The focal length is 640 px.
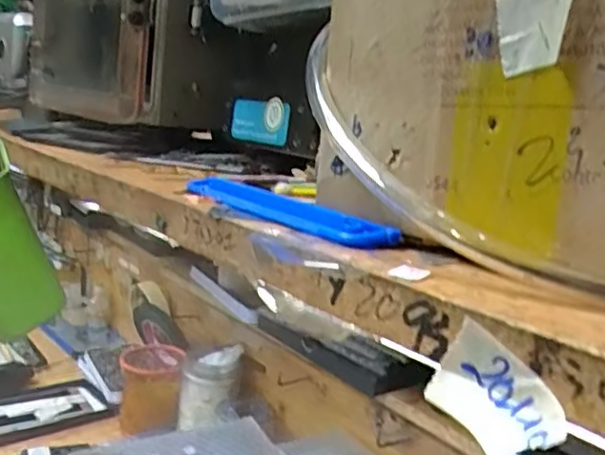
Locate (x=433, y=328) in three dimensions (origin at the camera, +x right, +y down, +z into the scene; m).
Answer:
(0.033, 0.026, 0.165)

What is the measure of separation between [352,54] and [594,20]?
8.5 centimetres

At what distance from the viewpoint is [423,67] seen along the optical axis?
0.663ft

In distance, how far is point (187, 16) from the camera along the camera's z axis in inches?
16.84

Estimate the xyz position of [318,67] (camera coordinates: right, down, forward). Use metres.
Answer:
(0.006, -0.060, 0.239)

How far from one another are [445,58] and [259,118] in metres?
0.226

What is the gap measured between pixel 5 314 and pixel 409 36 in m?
0.371

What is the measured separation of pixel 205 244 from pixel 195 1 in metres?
0.232

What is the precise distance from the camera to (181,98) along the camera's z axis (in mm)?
473

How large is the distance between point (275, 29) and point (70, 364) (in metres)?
0.764

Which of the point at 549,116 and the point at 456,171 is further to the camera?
the point at 456,171

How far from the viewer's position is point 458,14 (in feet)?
0.622

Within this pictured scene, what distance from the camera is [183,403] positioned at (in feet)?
2.587

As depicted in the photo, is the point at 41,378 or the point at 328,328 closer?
the point at 328,328

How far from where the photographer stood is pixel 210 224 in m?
0.245

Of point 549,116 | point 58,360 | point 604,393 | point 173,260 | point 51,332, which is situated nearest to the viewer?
point 604,393

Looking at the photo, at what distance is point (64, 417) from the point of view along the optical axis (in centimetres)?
83.5

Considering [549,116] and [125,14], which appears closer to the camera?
[549,116]

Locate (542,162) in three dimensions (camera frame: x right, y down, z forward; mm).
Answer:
(65, -18, 175)

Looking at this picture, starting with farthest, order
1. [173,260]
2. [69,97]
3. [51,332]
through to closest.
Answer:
[51,332] > [173,260] > [69,97]

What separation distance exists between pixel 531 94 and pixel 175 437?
1.586 feet

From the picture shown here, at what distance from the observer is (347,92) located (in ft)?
0.752

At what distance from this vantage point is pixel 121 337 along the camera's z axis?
1084 millimetres
